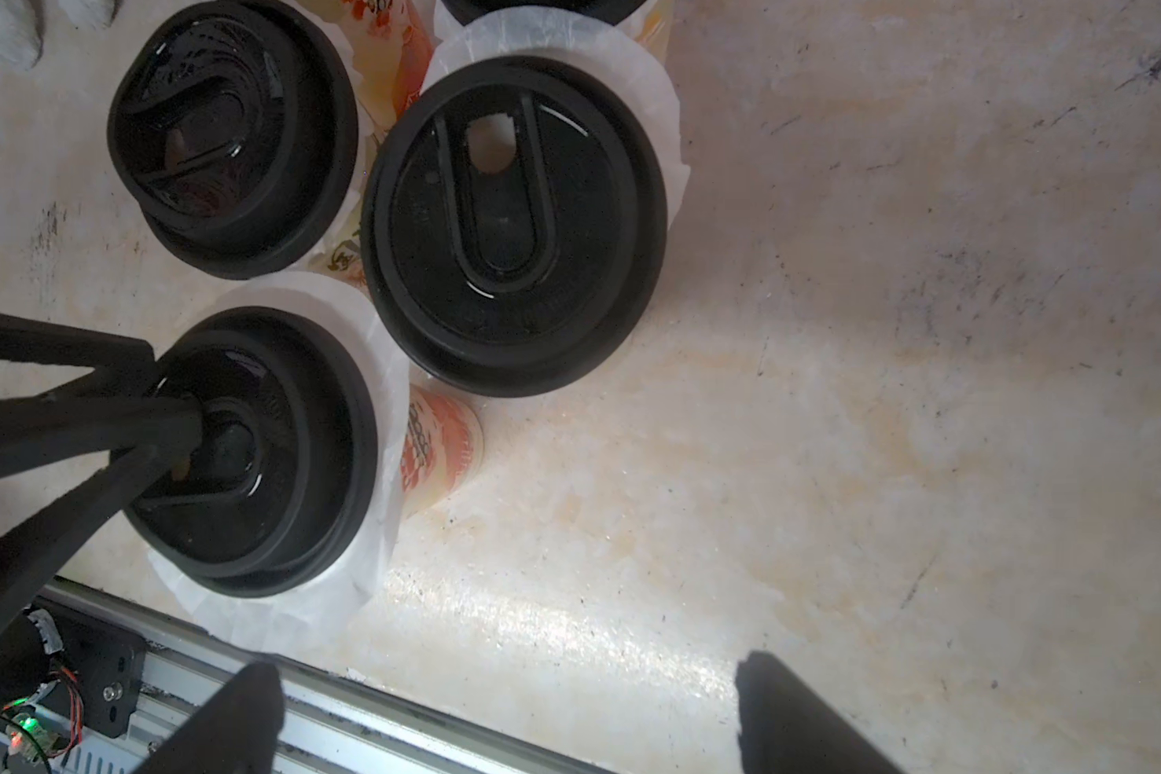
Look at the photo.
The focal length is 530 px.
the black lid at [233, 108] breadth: 8.2 cm
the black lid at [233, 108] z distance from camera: 17.8 cm
